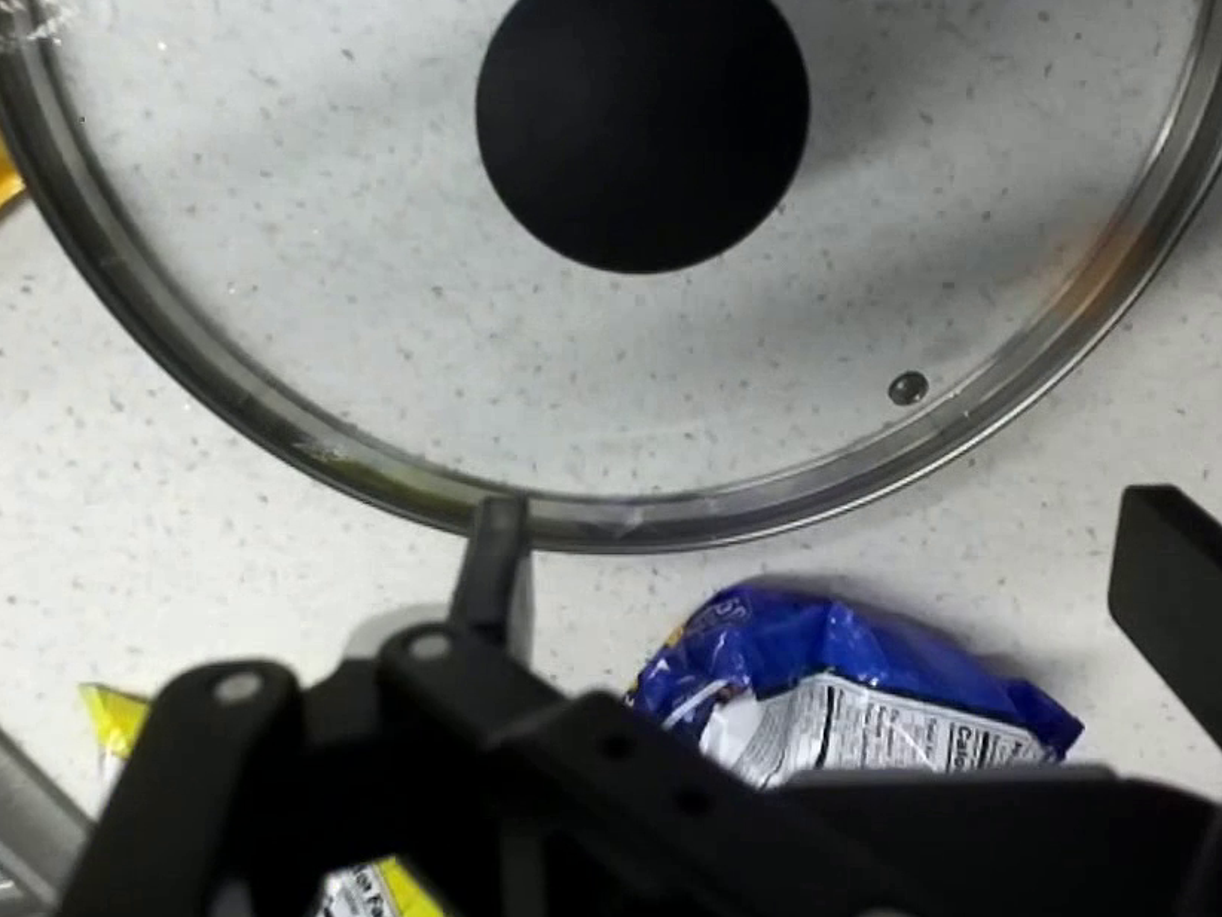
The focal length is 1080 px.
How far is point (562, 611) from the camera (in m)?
0.337
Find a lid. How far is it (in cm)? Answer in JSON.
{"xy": [619, 204], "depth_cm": 19.5}
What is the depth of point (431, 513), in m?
0.303
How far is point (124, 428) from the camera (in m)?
0.296
